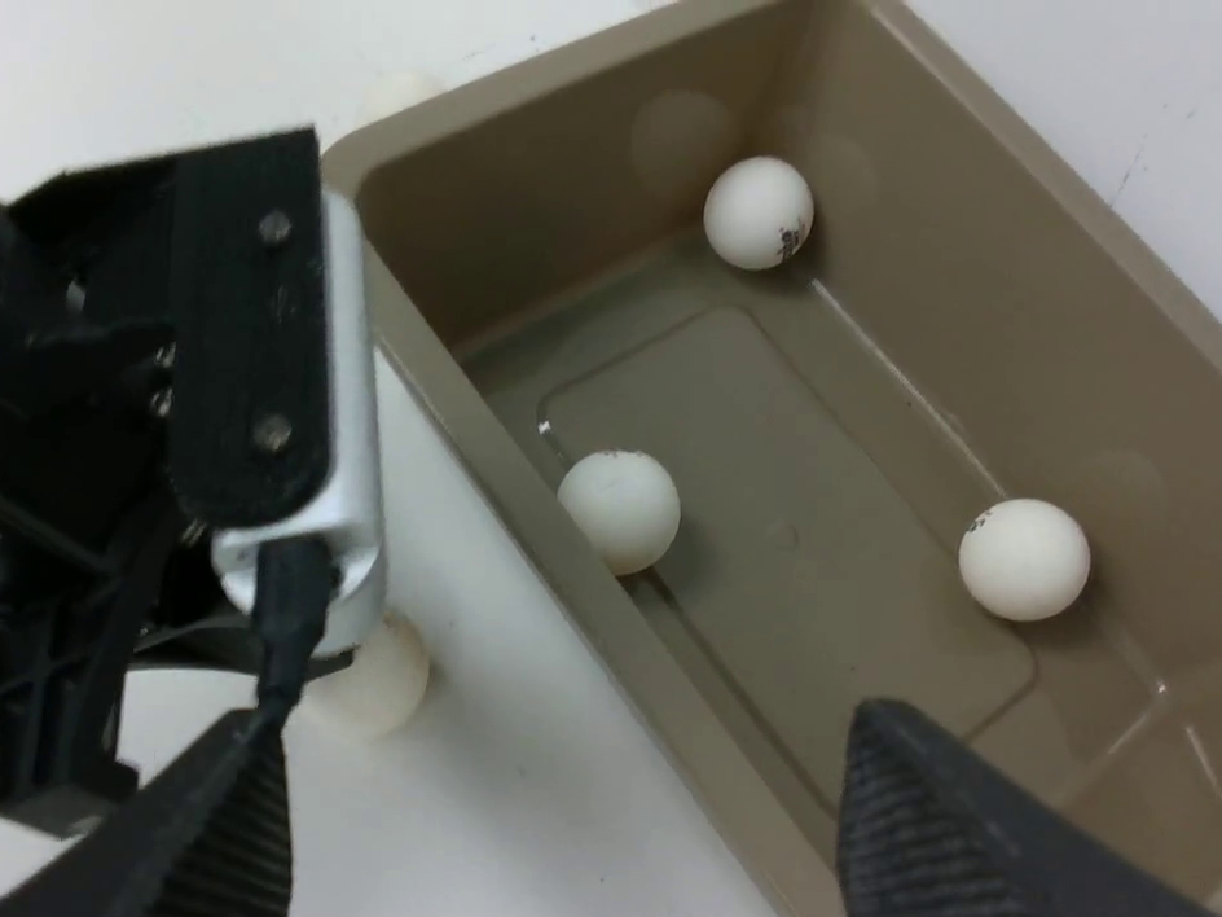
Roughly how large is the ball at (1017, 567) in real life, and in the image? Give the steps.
Real size ≈ 4.0 cm
Edge pixels: (981, 604), (1070, 516)
Size in pixels = sqrt((1070 - 981)^2 + (604 - 516)^2) = 125 px
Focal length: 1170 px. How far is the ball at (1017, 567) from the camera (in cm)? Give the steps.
Distance from the camera = focal length * real size / size in pixels = 1170 * 4.0 / 125 = 37.4 cm
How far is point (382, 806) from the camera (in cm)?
34.9
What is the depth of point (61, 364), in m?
0.199
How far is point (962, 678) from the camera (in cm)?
39.9
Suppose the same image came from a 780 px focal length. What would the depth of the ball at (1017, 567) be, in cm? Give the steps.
Distance from the camera = focal length * real size / size in pixels = 780 * 4.0 / 125 = 25.0 cm
